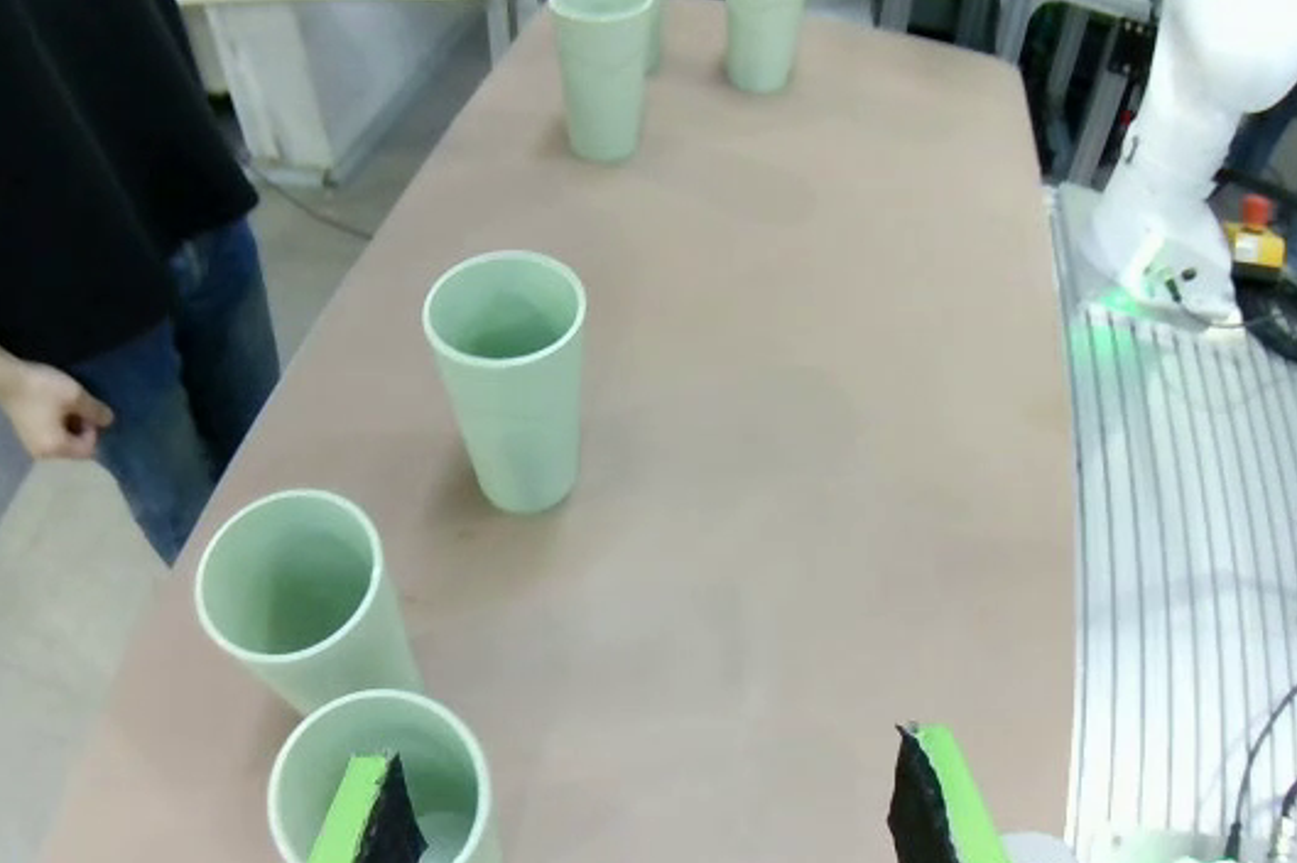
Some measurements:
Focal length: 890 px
A grasp on the pale green cup at (501, 312) requires a jaw opening of about 7.7cm.
Judging by eye, the pale green cup at (501, 312) is 51.8cm from the camera.
